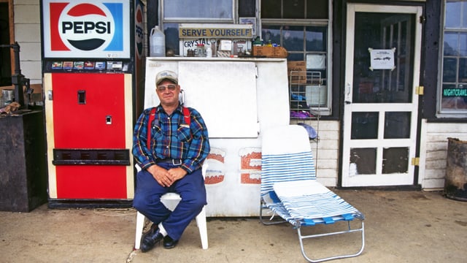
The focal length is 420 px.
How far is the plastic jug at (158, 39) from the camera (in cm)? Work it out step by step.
Endpoints: (157, 25), (157, 56)
Actual size ≈ 30.1 cm
Apparent size = 56 - 25 = 31 px
Distance from the camera = focal length * actual size / apparent size = 420 * 30.1 / 31 = 407.8 cm
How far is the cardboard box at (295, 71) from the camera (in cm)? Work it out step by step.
Endpoints: (296, 60), (296, 84)
Actual size ≈ 25.5 cm
Apparent size = 84 - 60 = 24 px
Distance from the camera = focal length * actual size / apparent size = 420 * 25.5 / 24 = 446.2 cm
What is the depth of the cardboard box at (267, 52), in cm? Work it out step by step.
Endpoints: (252, 51), (287, 52)
Actual size ≈ 34.9 cm
Apparent size = sqrt((287 - 252)^2 + (52 - 51)^2) = 35 px
Distance from the camera = focal length * actual size / apparent size = 420 * 34.9 / 35 = 418.8 cm
